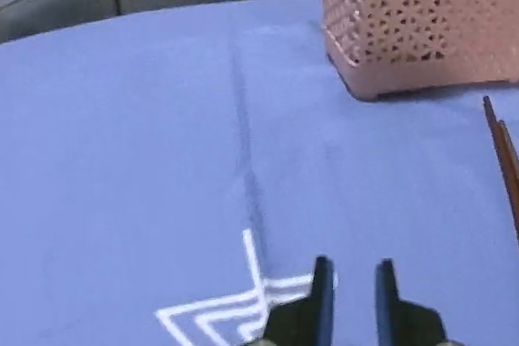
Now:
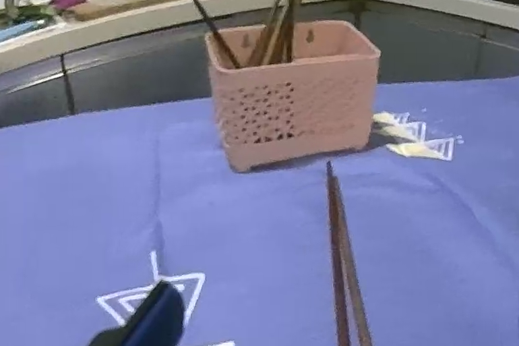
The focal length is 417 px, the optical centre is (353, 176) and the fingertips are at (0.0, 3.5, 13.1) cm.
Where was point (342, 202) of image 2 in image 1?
[517, 161]
